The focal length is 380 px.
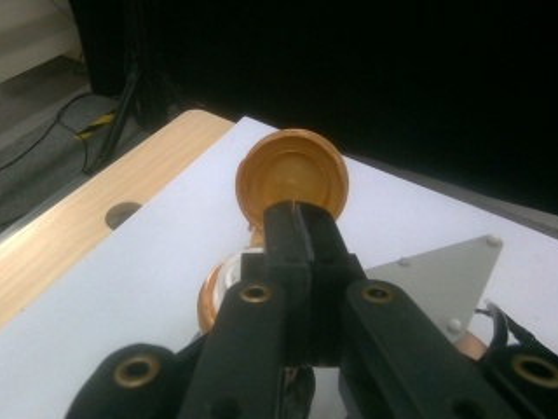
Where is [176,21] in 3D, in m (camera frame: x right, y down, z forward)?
(-0.292, -0.536, 1.064)

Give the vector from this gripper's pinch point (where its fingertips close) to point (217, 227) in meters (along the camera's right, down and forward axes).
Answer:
(-0.076, 0.014, 0.326)

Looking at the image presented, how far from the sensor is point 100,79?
1.52 m

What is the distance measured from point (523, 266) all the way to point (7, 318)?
1.859ft

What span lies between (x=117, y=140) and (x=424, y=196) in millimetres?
1195

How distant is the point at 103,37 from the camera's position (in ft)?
4.46

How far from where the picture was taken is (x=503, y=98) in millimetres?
779

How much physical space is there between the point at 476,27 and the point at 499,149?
0.866 feet

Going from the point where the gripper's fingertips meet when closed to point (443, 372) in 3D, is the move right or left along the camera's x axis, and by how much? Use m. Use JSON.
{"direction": "right", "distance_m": 0.021}

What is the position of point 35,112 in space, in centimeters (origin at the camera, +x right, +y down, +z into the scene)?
(-107.8, -42.9, 160.6)

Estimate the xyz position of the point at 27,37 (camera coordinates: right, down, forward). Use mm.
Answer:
(-951, -649, 1364)

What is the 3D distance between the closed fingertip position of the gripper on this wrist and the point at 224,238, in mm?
325

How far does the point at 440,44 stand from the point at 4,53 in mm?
1441

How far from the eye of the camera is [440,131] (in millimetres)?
875

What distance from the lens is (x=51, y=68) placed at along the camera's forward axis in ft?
6.07

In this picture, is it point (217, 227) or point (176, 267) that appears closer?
point (176, 267)

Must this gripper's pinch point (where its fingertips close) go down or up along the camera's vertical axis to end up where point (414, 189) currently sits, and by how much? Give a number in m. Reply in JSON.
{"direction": "up", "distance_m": 0.035}

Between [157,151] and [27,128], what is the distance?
52.91 inches

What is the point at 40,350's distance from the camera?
12.46 inches

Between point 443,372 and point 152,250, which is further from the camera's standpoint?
point 152,250

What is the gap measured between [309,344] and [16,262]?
0.42 meters

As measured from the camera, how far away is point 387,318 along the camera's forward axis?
67 millimetres

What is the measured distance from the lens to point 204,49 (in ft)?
3.52

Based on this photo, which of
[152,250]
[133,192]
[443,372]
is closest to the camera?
[443,372]

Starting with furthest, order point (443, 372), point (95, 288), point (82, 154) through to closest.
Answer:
point (82, 154) → point (95, 288) → point (443, 372)

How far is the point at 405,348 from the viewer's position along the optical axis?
0.06 meters
